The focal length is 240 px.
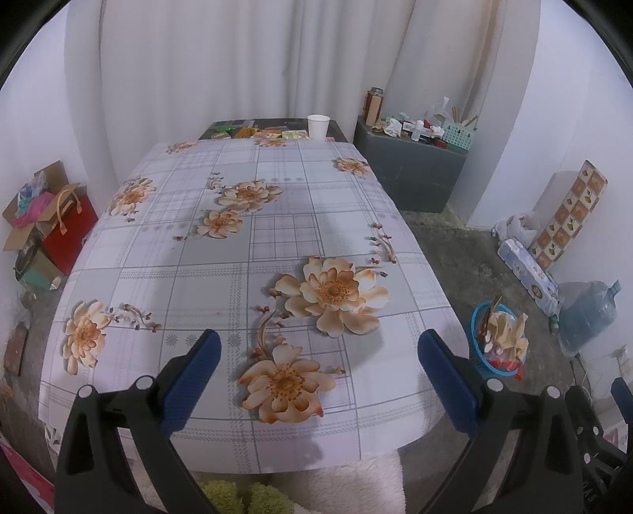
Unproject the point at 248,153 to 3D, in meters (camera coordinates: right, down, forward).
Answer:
(-0.166, -0.271, 0.519)

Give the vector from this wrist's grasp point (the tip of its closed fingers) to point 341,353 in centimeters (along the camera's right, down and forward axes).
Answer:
(2.4, 5.3, 10.5)

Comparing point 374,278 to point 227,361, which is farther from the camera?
point 374,278

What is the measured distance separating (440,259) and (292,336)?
981mm

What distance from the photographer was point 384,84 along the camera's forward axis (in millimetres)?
960

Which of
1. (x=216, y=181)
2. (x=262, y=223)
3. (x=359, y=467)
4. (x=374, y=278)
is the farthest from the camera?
(x=216, y=181)

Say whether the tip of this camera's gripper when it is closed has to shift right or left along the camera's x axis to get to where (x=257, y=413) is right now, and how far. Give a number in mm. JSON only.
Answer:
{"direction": "left", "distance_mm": 54}

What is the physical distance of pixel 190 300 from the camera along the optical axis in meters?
0.252

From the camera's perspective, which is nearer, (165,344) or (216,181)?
(165,344)

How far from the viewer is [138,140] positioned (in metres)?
0.821

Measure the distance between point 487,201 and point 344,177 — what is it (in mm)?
1124

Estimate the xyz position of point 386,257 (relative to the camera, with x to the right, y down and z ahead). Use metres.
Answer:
(0.096, -0.013, 0.330)

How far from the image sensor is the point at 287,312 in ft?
0.854

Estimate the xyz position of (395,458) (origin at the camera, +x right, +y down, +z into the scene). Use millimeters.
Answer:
(85, 212, 197)

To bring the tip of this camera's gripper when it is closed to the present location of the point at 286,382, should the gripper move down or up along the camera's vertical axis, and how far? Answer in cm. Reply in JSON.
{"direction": "down", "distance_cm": 7.4}

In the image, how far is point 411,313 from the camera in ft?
0.897

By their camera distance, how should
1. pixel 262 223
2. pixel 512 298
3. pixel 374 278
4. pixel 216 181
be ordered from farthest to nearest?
pixel 512 298 > pixel 216 181 > pixel 262 223 > pixel 374 278

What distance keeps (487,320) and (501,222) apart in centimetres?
116.2

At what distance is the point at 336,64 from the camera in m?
0.776

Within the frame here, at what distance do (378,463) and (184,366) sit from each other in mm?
229

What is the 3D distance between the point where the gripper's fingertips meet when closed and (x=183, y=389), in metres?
0.078

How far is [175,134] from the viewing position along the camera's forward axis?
865 millimetres

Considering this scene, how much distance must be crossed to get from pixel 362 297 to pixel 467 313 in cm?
80.0

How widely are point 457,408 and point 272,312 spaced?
0.712 feet

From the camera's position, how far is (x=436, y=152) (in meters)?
0.962

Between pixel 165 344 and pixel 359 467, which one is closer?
pixel 359 467

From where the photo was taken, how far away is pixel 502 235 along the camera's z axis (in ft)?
3.905
